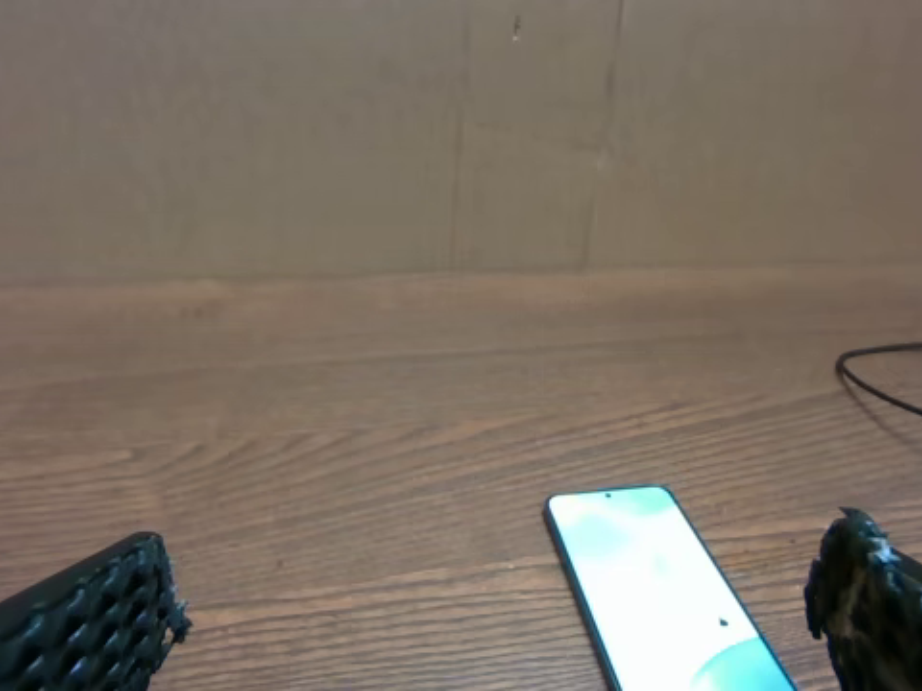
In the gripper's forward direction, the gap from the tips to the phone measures 12.2 cm.
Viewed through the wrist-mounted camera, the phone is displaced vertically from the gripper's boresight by 16.6 cm down.
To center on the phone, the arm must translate right.
